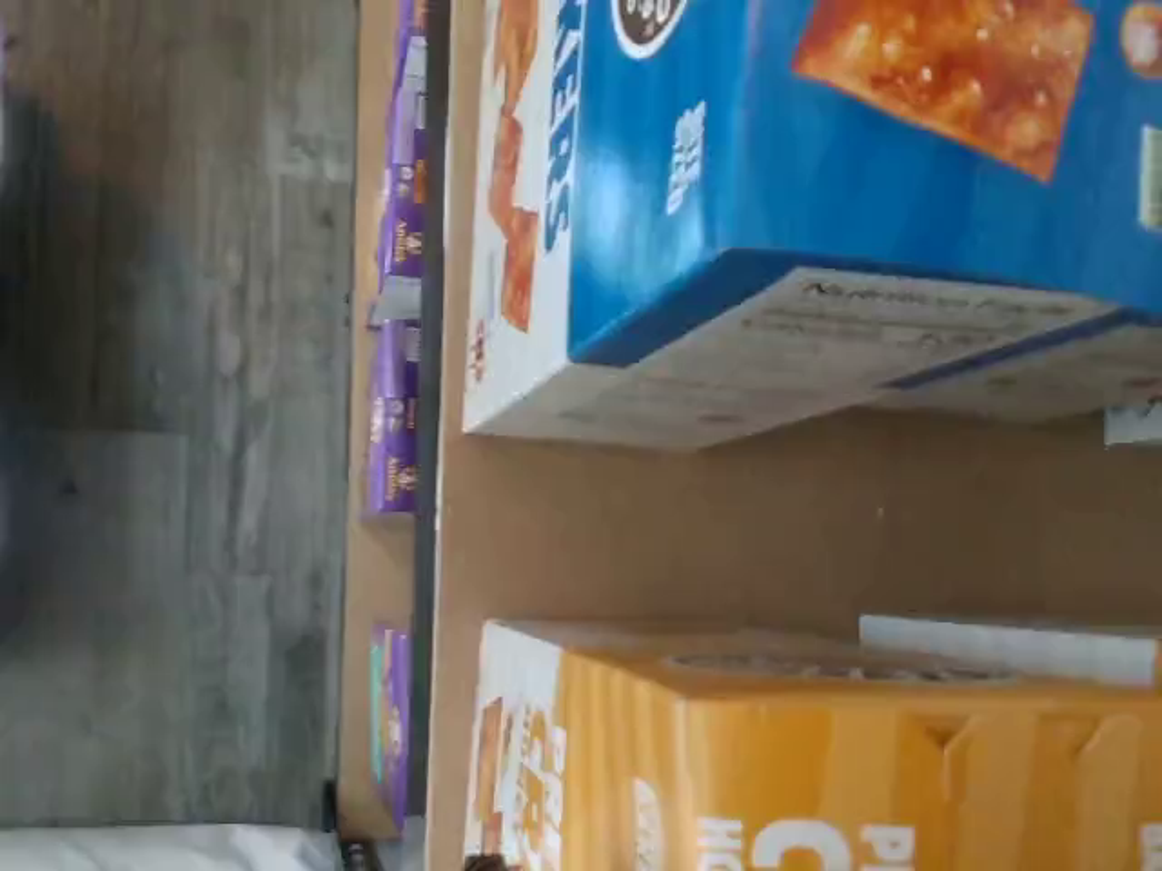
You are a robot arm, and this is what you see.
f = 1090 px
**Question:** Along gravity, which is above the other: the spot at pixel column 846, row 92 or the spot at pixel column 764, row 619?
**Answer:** It's the spot at pixel column 846, row 92.

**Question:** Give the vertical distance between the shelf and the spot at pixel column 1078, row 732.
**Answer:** It's 22.2 cm up.

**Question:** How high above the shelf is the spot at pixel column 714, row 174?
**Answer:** It's 20.5 cm up.

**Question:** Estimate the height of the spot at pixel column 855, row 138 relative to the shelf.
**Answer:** Its height is 21.5 cm.

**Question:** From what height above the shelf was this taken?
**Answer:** It's 32.7 cm up.

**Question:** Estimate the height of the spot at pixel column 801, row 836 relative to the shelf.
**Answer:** It's 22.3 cm up.

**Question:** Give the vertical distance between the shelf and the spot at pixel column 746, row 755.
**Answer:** Its height is 22.2 cm.

